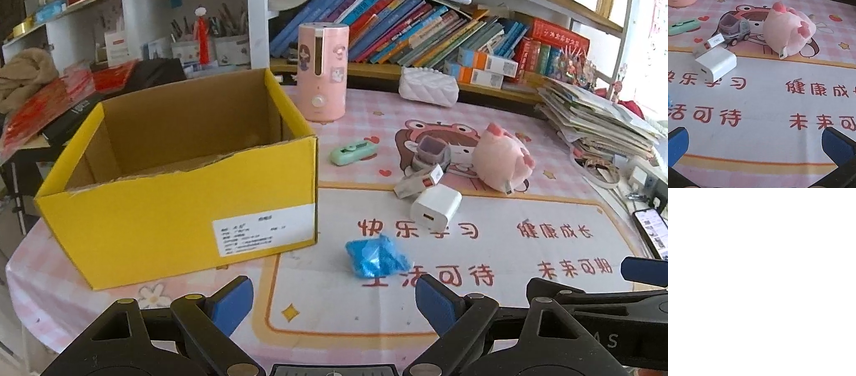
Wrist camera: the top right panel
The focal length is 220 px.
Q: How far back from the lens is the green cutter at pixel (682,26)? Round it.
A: about 40 centimetres
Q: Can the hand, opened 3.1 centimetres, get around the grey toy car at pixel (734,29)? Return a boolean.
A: false
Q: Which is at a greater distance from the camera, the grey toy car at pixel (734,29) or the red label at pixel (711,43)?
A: the grey toy car
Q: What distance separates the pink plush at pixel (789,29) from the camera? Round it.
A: about 33 centimetres
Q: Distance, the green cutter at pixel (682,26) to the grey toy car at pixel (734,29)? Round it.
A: about 11 centimetres
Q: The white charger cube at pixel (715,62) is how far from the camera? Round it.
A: about 31 centimetres
